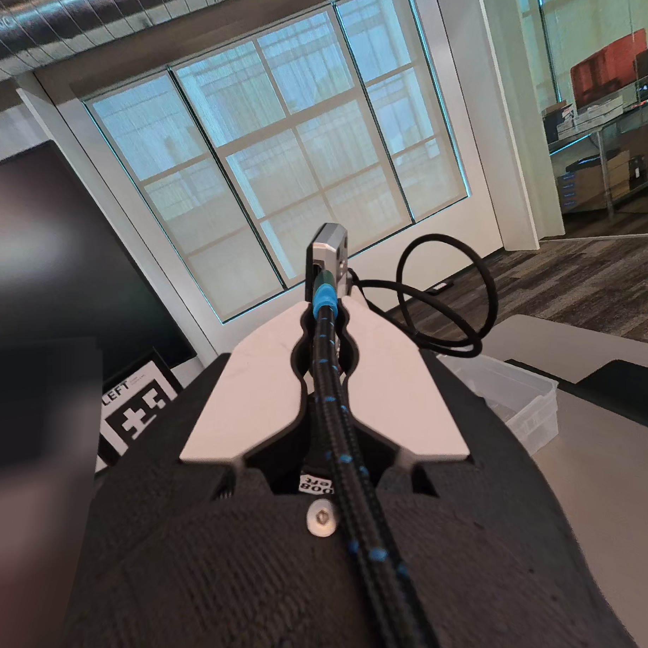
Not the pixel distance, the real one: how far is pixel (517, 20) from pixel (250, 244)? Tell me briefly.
Best guess: 3.02m.
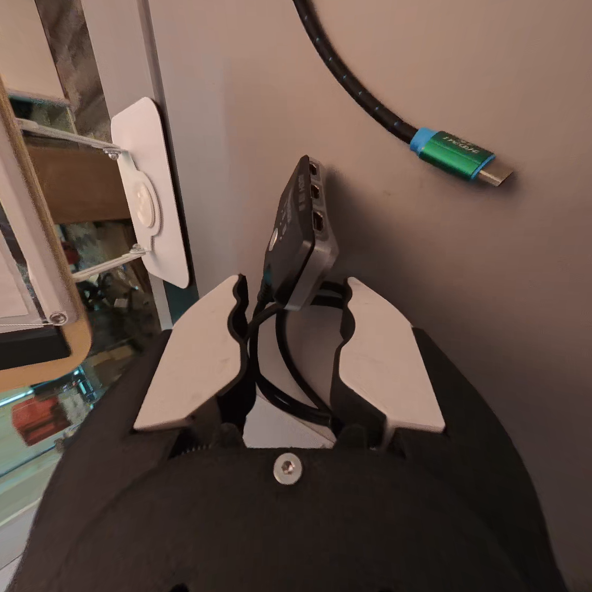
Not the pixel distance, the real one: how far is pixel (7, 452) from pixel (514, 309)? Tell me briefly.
Best guess: 4.99m.
